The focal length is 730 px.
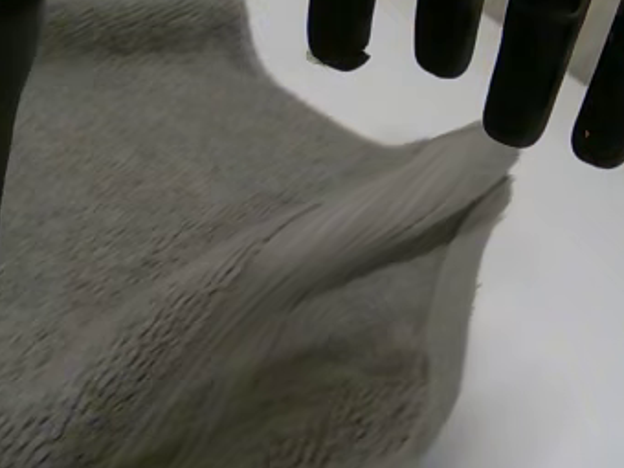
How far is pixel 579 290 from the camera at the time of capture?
37.9cm

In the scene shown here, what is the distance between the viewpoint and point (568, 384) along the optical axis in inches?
11.94

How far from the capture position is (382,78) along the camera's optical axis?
583mm

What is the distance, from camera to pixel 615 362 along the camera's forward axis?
1.092 ft

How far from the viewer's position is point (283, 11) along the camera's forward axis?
2.022ft

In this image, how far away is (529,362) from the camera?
12.09 inches

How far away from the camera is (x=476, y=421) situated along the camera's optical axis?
264mm

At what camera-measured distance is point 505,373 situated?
0.29 m

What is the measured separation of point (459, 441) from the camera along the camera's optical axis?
25.3 centimetres

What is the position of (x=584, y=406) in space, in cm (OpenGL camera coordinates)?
(11.4, -7.2, -29.4)
